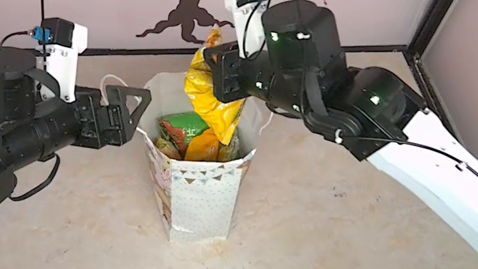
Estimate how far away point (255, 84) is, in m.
0.559
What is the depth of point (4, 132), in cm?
46.8
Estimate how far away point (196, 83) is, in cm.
62.3
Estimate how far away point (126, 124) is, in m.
0.541
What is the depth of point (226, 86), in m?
0.584
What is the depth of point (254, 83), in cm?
56.1
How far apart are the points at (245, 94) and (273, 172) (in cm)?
45.6
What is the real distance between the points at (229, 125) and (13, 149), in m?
0.302
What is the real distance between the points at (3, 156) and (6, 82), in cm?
7.1
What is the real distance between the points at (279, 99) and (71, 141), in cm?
23.7
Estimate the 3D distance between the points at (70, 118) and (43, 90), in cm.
6.4
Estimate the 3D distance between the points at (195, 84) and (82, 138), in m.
0.168
